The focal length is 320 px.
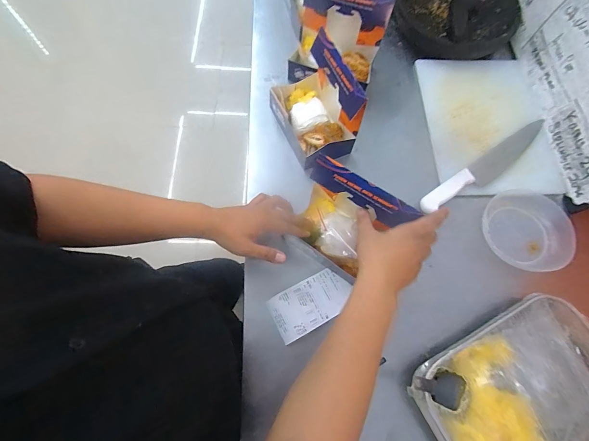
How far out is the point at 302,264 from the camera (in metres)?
0.577

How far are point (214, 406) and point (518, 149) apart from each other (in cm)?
75.7

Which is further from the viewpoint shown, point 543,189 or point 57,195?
point 543,189

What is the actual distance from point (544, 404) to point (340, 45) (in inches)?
30.17

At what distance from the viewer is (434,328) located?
66.3cm

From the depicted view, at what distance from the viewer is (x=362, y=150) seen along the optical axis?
26.37 inches

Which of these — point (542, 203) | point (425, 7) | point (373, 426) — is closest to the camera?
point (373, 426)

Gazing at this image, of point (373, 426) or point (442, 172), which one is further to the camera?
point (442, 172)

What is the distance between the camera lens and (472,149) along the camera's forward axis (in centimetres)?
65.7

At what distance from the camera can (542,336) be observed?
52.5 cm

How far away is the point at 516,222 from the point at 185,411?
668 millimetres

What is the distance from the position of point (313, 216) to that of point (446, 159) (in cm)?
30.8

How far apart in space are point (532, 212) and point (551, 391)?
1.014 feet

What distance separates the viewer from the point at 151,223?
0.444 metres

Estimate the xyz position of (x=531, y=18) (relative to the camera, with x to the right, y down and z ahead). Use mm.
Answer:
(542, -462, 720)

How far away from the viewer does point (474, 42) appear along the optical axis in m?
0.730

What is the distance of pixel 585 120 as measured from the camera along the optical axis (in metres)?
0.616

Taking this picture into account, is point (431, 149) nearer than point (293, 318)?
No

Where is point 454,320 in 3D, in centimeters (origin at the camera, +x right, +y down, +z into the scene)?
(33.3, 20.7, 65.5)

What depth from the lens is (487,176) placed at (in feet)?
2.082

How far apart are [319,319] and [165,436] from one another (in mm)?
272

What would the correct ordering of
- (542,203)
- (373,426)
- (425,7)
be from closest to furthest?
(373,426)
(542,203)
(425,7)

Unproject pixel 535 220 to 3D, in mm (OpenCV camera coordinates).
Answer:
(460, 0, 602)
